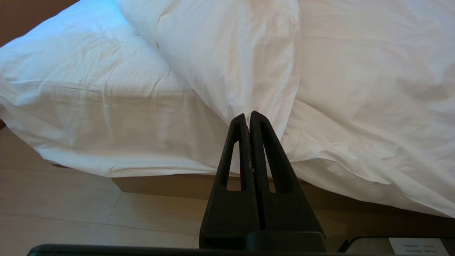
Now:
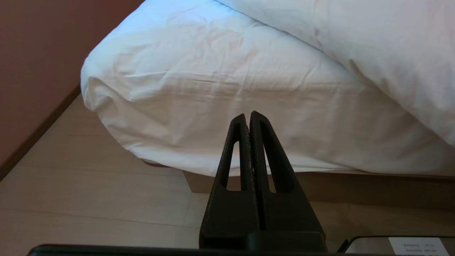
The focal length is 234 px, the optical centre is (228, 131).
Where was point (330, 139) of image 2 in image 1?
[197, 143]
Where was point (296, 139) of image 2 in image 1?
[169, 143]
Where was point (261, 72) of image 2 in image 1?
[118, 80]
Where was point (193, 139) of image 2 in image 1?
[85, 141]
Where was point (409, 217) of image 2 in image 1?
[318, 217]
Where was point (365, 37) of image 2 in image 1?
[178, 50]
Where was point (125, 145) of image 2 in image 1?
[34, 147]
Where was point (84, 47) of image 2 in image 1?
hidden
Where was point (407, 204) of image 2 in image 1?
[316, 205]
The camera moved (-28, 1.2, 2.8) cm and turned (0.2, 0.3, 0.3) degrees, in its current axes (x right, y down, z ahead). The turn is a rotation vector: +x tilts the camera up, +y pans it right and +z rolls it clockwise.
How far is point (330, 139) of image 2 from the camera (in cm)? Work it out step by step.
Same point in image 1: (197, 143)
Lens distortion: small
Corrected for the turn = (197, 143) rotated by (-0.2, -0.3, -0.3) degrees = (196, 144)
Disparity in x = 196 - 330 = -134 px
Pixels from centre = 196 - 228 = -32 px
Depth = (focal length * move right - pixels from centre * move ahead) / disparity = (234 * (-28) - (-32) * 2.8) / (-134) = (-6552 - (-89.6)) / (-134) = -6462.4 / (-134) = 48.2 cm
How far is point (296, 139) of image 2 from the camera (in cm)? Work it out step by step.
Same point in image 1: (169, 143)
Lens distortion: small
Corrected for the turn = (169, 143) rotated by (-0.2, -0.3, -0.3) degrees = (168, 144)
Disparity in x = 168 - 296 = -128 px
Pixels from centre = 168 - 228 = -60 px
Depth = (focal length * move right - pixels from centre * move ahead) / disparity = (234 * (-28) - (-60) * 2.8) / (-128) = (-6552 - (-168)) / (-128) = -6384 / (-128) = 49.9 cm
